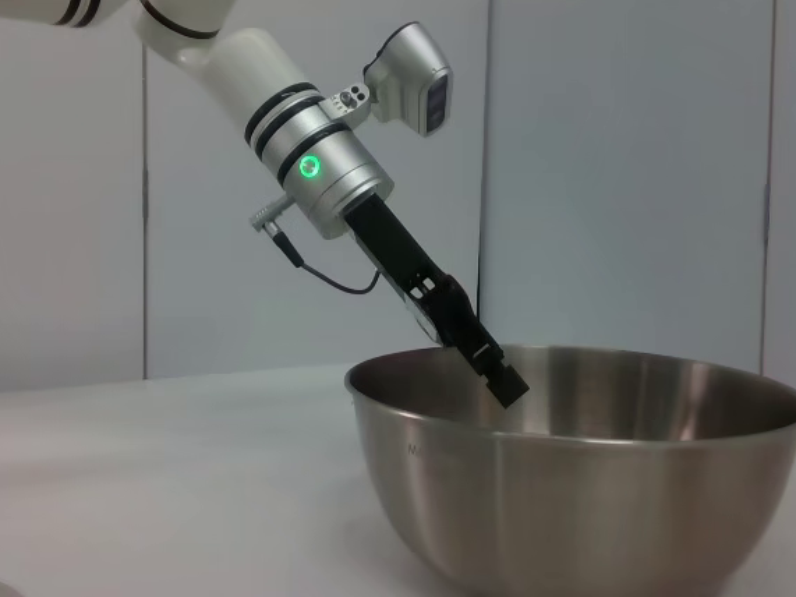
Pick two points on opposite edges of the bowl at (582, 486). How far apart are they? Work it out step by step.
Physical span ≈ 17.7 cm
Edge pixels: (370, 470), (789, 470)
Apparent span = 789 − 370 = 419 px
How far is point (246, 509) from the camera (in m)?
0.48
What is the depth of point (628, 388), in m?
0.51
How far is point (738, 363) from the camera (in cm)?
72.5
